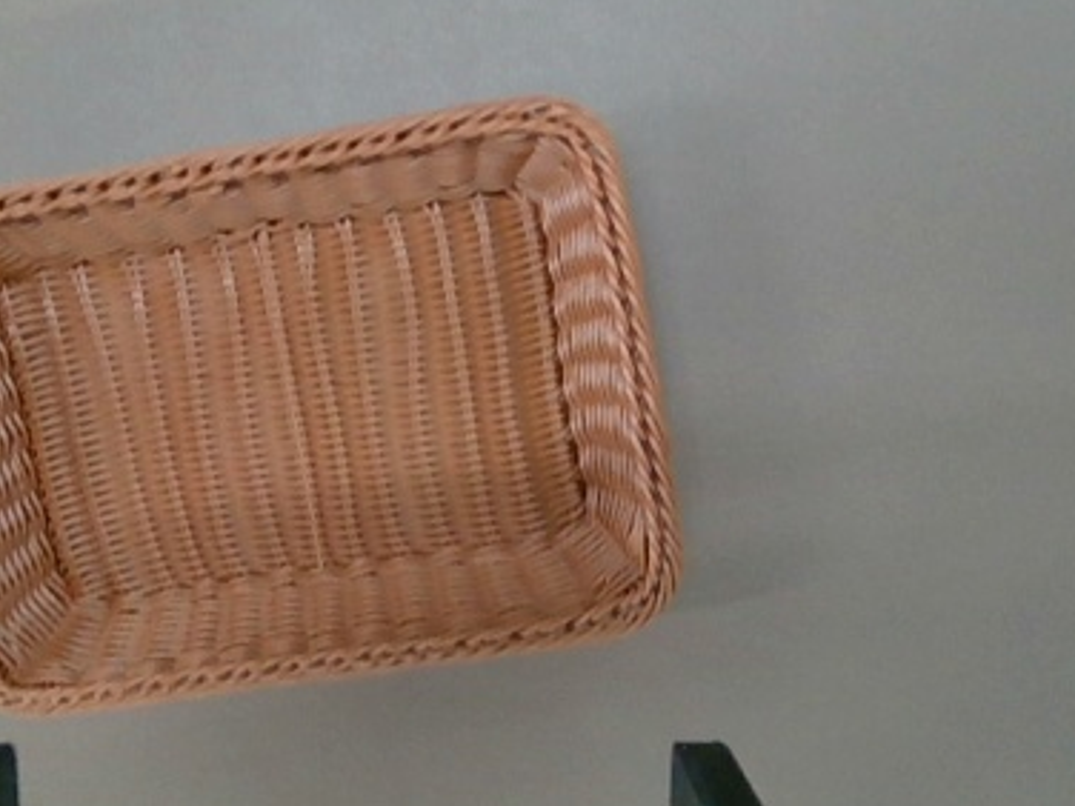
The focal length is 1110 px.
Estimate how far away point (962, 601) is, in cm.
55.6
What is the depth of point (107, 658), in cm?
55.2
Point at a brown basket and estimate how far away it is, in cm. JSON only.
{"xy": [290, 410], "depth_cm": 56.0}
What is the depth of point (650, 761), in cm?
57.3
